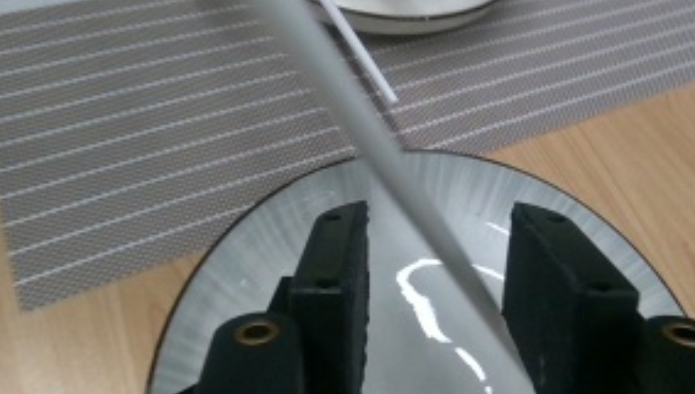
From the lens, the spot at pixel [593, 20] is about 31.6 cm away.
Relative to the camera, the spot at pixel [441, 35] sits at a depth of 29.3 cm.
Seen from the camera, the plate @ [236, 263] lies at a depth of 17.5 cm.
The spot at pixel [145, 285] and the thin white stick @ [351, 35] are 12.9 cm apart.
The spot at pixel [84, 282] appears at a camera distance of 20.1 cm.
